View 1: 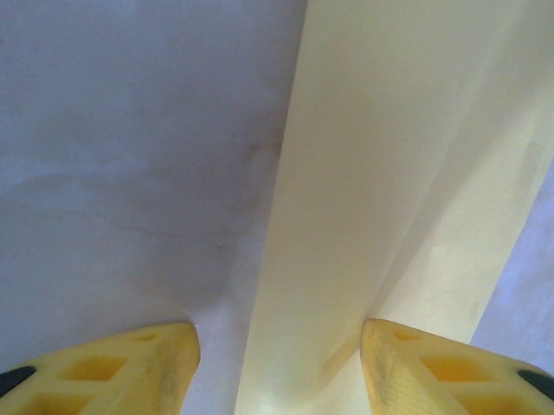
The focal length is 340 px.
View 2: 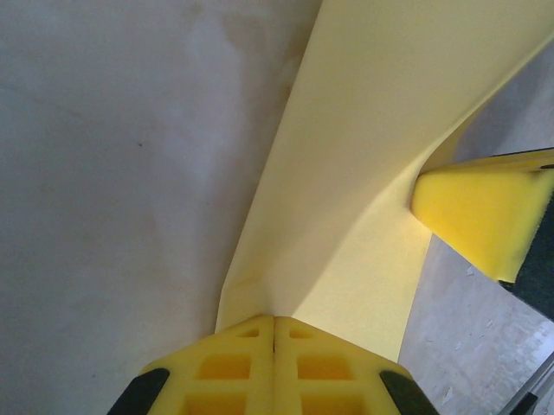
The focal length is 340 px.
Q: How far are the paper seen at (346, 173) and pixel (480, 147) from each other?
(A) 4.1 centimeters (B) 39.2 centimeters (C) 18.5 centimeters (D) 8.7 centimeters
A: (D) 8.7 centimeters
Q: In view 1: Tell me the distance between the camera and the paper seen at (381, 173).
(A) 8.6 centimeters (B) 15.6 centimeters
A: (A) 8.6 centimeters
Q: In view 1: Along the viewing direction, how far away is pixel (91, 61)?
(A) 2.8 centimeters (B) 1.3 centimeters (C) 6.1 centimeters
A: (C) 6.1 centimeters
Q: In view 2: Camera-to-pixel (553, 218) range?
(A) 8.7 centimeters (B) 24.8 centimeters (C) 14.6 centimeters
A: (A) 8.7 centimeters
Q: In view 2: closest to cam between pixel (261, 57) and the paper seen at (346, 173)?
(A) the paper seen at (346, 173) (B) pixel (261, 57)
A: (B) pixel (261, 57)
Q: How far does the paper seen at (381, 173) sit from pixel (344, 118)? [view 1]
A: 1.8 centimeters
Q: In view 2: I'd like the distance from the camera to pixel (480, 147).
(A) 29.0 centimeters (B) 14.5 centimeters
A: (B) 14.5 centimeters
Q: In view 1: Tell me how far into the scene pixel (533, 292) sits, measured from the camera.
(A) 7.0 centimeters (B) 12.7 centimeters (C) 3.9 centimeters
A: (B) 12.7 centimeters
